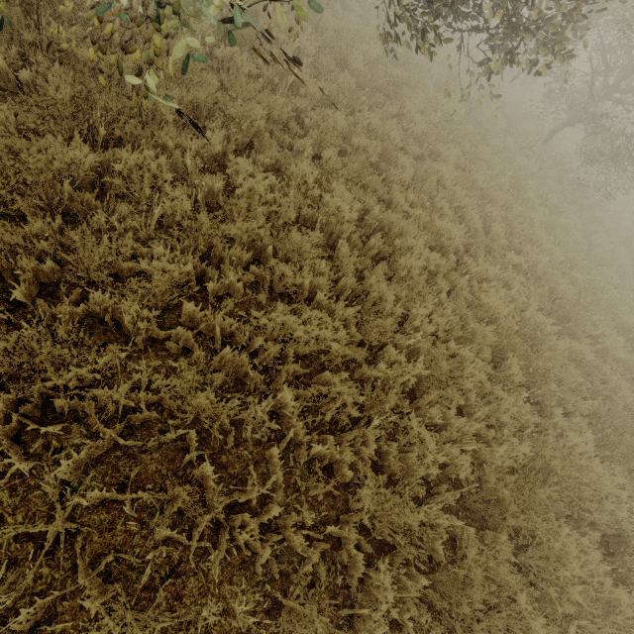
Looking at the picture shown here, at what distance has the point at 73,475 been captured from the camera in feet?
7.34

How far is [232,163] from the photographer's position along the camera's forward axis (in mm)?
4516

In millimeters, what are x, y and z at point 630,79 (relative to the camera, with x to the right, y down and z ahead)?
(14032, -10618, 14188)

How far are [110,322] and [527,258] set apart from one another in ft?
28.1

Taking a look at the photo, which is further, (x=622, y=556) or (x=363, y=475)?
(x=622, y=556)

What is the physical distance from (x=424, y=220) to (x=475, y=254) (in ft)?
5.21

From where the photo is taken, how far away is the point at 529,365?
199 inches

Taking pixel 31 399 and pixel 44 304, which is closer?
pixel 31 399

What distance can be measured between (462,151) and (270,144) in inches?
279

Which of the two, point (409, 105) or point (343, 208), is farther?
point (409, 105)

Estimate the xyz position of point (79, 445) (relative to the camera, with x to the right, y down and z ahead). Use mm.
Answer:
(-1836, 993, 2453)

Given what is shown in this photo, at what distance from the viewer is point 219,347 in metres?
3.20

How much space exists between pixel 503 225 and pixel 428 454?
5.75 meters

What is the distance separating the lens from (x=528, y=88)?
22594mm

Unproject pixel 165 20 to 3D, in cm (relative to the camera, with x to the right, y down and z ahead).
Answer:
(-110, -216, 231)

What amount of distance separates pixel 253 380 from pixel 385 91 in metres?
9.31

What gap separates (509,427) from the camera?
177 inches

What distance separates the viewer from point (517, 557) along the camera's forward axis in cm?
371

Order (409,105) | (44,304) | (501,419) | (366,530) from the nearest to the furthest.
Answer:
(44,304) → (366,530) → (501,419) → (409,105)

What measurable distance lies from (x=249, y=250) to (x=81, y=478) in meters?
2.81

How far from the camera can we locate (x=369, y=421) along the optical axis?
3.72 meters

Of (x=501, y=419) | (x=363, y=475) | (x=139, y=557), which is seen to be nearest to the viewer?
(x=139, y=557)

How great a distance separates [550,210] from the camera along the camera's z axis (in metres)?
10.5
